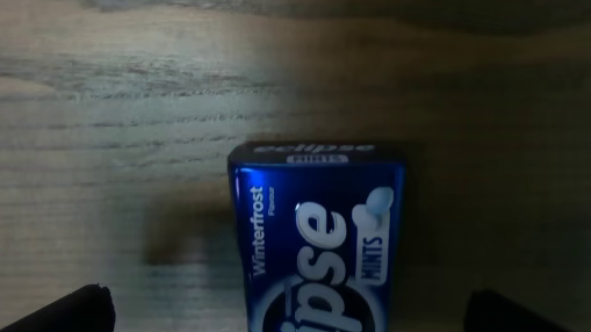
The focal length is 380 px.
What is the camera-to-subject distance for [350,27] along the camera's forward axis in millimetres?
94

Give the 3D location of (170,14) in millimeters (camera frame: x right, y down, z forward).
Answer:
(-30, -37, 92)

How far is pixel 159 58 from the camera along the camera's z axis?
9.5 cm

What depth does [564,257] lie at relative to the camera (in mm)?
109

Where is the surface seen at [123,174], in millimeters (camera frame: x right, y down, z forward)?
(-46, 2, 102)

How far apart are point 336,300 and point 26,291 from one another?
0.303ft

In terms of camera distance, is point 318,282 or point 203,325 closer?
point 318,282

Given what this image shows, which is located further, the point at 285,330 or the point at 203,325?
the point at 203,325

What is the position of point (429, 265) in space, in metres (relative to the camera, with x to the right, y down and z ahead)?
(0.039, 0.029, 0.109)

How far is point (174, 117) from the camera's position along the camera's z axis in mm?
98

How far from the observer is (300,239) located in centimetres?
8.5

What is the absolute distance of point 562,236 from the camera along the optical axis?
108mm

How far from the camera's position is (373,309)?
8.9cm

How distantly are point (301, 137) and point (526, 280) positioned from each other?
0.258 ft

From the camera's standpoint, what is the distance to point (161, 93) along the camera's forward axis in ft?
0.317

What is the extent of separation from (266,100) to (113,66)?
3.9 cm

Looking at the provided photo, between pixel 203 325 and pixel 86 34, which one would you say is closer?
pixel 86 34

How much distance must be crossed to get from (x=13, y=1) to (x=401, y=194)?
0.336ft

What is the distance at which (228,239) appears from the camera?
10.7 centimetres

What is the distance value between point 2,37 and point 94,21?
0.024 m

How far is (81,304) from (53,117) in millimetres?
49
